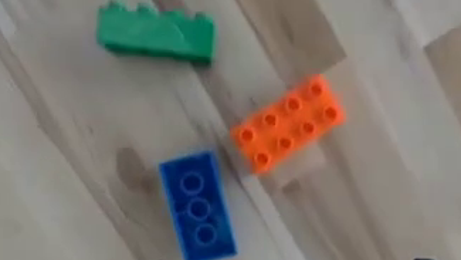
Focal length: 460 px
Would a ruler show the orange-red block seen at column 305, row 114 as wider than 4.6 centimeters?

no

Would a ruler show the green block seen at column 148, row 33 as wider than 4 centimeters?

no

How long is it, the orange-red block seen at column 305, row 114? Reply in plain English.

Around 6.5 centimeters long.

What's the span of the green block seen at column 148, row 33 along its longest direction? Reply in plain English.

It measures roughly 6.4 centimeters.

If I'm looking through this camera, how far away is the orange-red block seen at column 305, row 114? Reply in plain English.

Somewhere near 27.6 centimeters.

